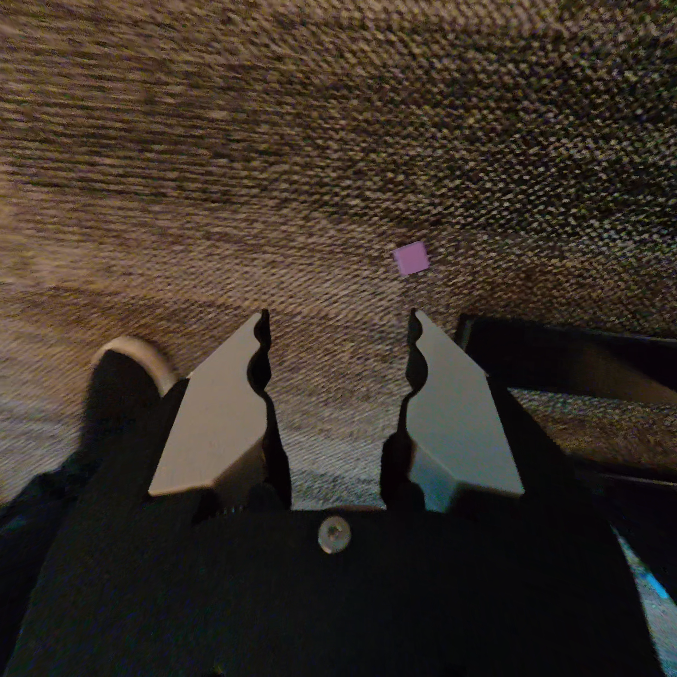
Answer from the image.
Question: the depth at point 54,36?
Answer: ~24.6 centimeters

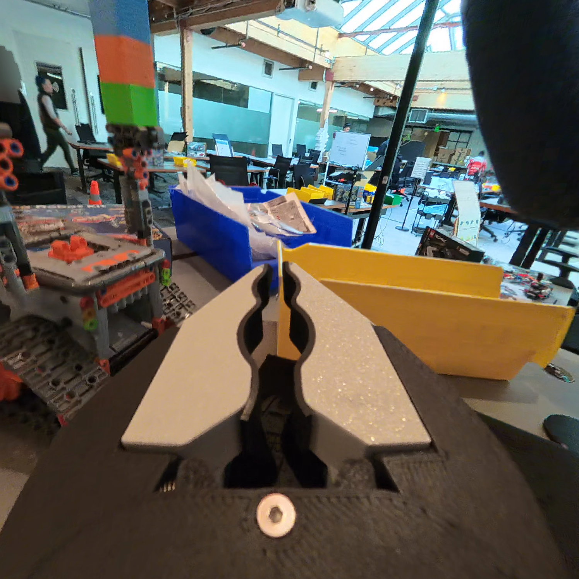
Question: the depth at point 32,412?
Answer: ~22.2 centimeters

